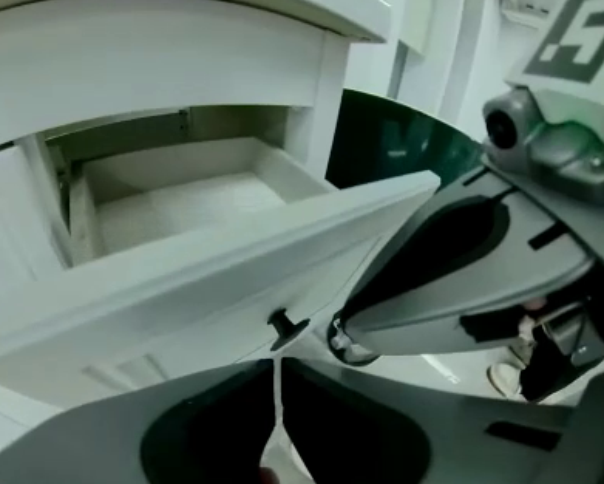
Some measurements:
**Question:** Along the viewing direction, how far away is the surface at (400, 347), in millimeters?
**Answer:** Depth: 91 millimeters.

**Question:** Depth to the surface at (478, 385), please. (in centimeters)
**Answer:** It's 66.0 centimeters away.

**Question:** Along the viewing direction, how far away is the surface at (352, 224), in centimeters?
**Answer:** 14.4 centimeters.

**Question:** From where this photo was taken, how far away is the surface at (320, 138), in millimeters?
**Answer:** I'd estimate 292 millimeters.

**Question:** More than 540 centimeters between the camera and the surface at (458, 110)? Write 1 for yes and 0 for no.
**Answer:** 0

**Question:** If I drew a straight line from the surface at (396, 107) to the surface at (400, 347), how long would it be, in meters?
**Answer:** I get 0.400 meters.

